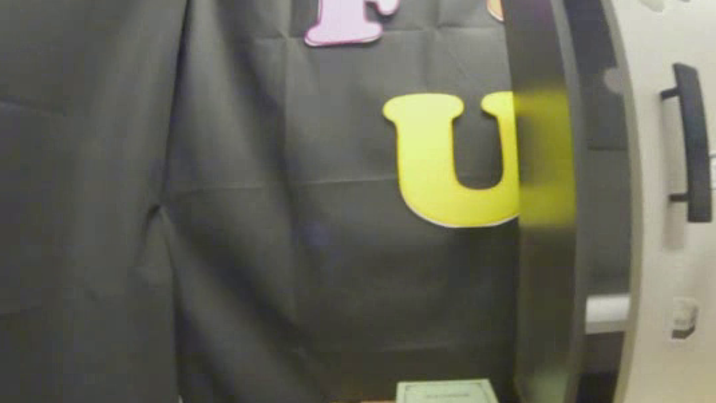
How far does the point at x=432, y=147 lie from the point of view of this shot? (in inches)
35.5in
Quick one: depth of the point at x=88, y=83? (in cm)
74.4cm
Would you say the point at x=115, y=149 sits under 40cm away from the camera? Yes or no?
no
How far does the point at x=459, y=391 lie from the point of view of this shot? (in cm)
70.3cm
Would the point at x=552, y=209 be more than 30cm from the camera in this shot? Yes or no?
yes
